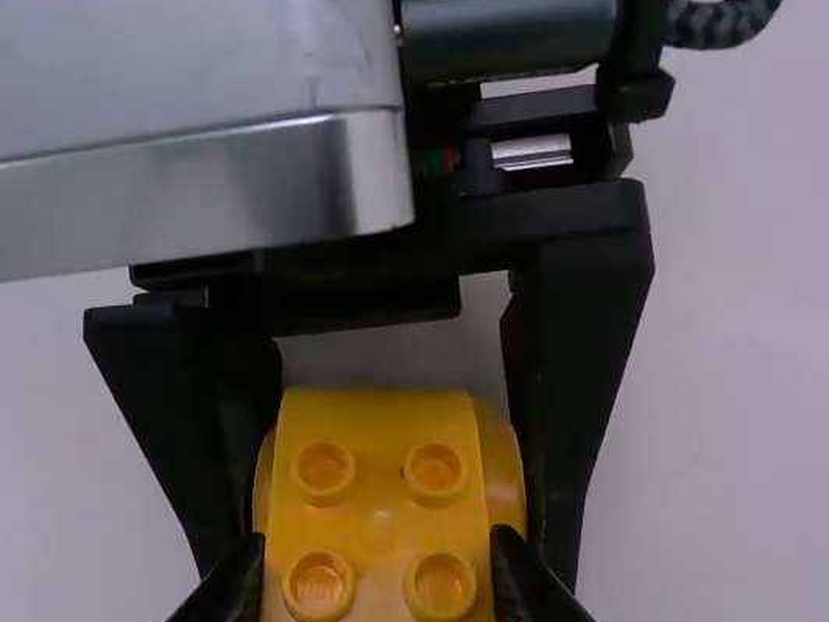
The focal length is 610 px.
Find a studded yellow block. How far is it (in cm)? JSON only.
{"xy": [379, 498], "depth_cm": 9.0}
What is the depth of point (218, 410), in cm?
11.0
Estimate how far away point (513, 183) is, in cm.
10.7
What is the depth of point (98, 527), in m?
0.154
